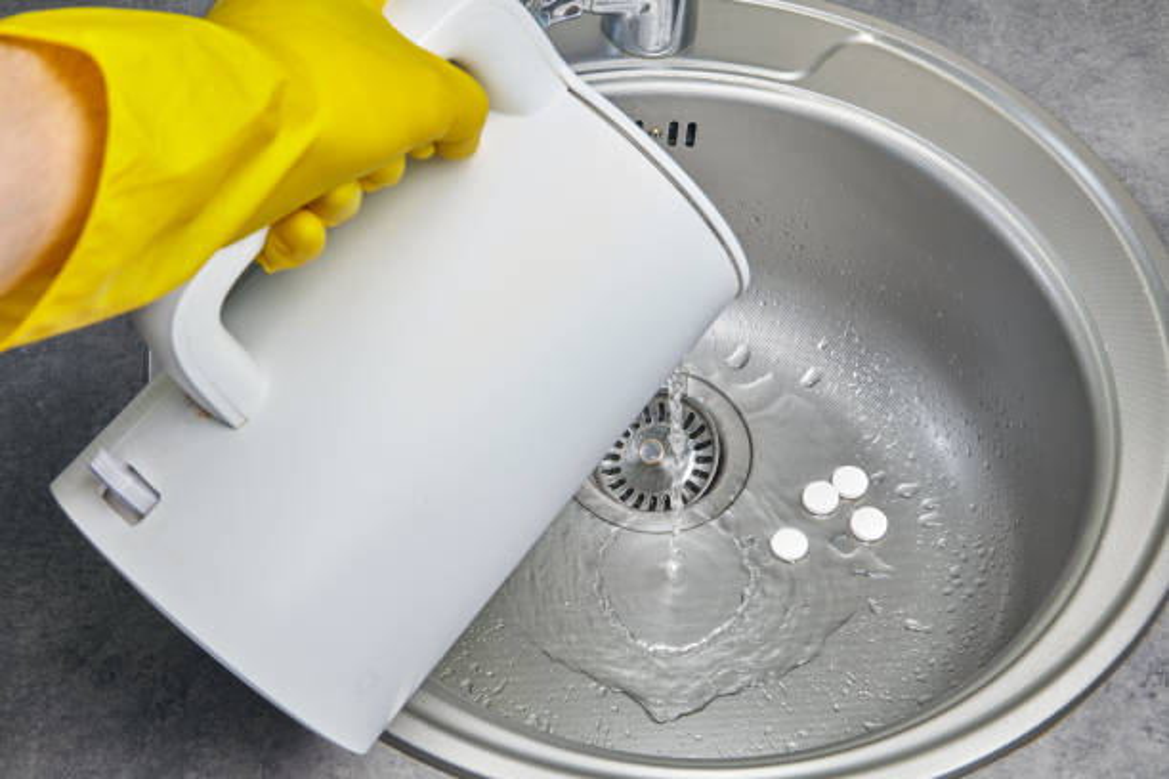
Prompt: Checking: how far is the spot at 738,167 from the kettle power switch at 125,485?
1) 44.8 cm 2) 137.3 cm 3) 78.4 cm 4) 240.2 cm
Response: 1)

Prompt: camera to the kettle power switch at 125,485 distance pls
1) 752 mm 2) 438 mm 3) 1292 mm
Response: 1)

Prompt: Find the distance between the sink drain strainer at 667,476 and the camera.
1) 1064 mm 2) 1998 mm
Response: 1)

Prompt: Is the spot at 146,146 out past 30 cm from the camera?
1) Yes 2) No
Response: 1)

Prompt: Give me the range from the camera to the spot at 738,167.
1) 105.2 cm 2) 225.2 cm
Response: 1)

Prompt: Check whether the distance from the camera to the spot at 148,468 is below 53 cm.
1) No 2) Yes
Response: 1)

